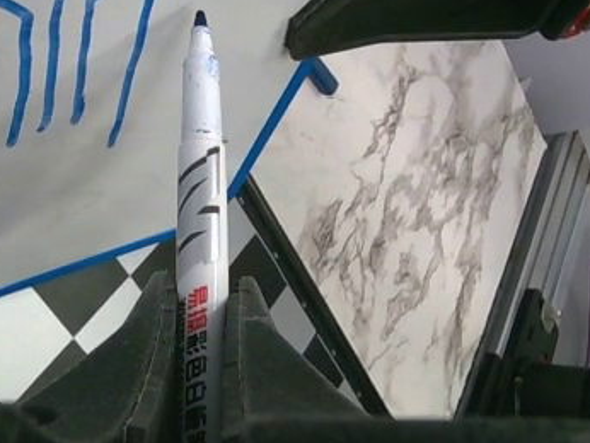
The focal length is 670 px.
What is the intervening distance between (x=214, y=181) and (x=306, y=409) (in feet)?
0.218

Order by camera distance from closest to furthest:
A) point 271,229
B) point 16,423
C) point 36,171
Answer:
point 16,423 < point 36,171 < point 271,229

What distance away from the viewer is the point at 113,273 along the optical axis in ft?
0.879

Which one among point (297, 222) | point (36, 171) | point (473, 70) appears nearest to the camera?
point (36, 171)

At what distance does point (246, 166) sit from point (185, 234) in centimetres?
12.1

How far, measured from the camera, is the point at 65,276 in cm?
25.1

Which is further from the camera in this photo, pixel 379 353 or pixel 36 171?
pixel 379 353

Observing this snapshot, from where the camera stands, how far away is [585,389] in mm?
547

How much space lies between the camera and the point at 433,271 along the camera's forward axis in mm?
511

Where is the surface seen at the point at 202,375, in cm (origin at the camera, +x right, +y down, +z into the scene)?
(-1.2, 2.0, 8.6)

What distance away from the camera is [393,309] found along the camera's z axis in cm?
46.5

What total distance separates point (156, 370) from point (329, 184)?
0.337 meters

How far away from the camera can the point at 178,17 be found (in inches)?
6.09

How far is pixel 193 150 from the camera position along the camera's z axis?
0.439 feet

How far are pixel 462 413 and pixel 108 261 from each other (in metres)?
0.362

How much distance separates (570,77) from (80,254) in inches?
23.68

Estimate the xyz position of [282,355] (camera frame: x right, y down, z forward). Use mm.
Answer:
(-2, 19, 94)

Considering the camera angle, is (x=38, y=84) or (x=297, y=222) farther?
(x=297, y=222)

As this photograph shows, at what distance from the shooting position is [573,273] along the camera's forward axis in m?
0.731

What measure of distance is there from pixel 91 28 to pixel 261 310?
0.073 meters

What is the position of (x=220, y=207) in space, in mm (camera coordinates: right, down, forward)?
(-15, -3, 131)

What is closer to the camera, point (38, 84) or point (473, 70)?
point (38, 84)

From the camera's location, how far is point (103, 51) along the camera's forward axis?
149 mm
